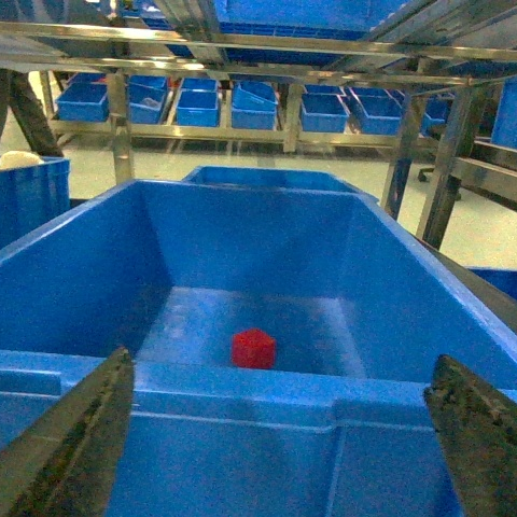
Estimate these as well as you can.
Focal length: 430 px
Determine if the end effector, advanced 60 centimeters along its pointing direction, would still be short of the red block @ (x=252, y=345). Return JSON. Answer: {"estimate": false}
